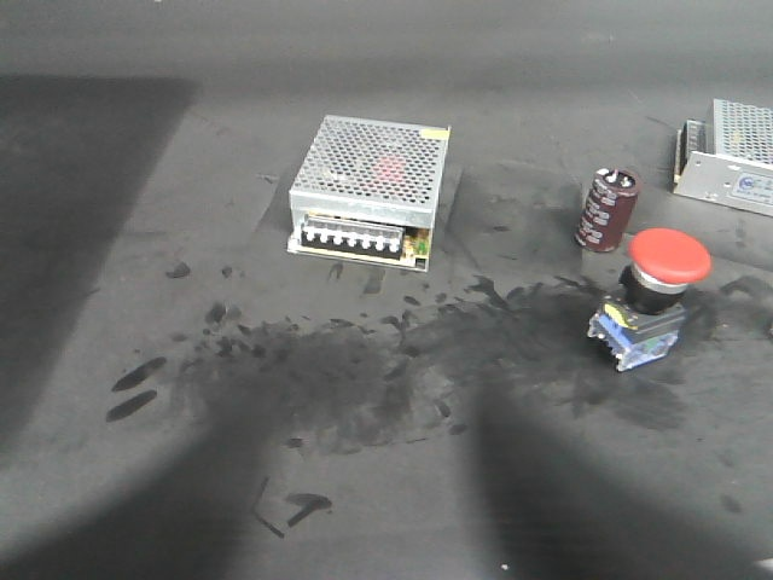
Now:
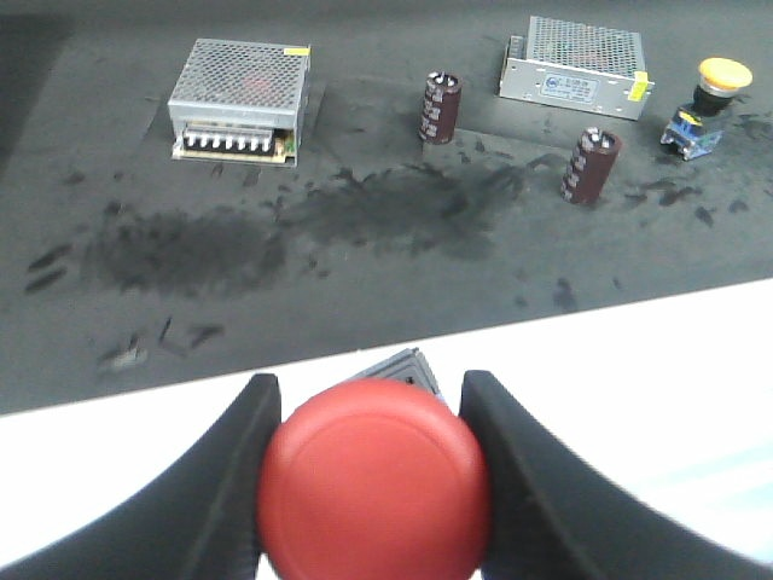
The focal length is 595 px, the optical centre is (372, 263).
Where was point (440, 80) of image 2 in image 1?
[612, 179]
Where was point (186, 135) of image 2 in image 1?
[305, 229]
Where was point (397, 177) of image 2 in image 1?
[551, 294]
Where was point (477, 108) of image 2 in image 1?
[648, 208]
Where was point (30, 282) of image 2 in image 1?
[114, 406]
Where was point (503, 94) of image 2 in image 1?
[679, 192]
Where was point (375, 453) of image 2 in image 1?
out of view
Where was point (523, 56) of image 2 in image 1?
[706, 146]
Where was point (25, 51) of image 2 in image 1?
[147, 117]
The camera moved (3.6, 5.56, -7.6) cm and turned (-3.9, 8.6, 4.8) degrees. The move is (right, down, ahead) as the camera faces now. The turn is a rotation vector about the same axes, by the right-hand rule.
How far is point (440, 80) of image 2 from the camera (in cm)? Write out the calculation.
Match in image 1: (612, 179)
Lens distortion: small
Corrected for the turn = (612, 179) rotated by (3.9, -8.6, -4.8) degrees = (507, 127)
Parallax in x = 507 - 440 = 67 px
Pixels from centre = 507 - 372 = 135 px
Depth = (focal length * move right - pixels from centre * move ahead) / parallax = (595 * 3.6 - 135 * (-7.6)) / 67 = (2142 - (-1026)) / 67 = 3168 / 67 = 47.3 cm
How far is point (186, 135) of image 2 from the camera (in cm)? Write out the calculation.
Match in image 1: (305, 229)
Lens distortion: small
Corrected for the turn = (305, 229) rotated by (3.9, -8.6, -4.8) degrees = (207, 196)
Parallax in y = 196 - 135 = 61 px
Pixels from centre = 196 - 263 = -67 px
Depth = (focal length * move down - pixels from centre * move ahead) / parallax = (595 * 5.56 - (-67) * (-7.6)) / 61 = (3308.2 - 509.2) / 61 = 2799 / 61 = 45.9 cm
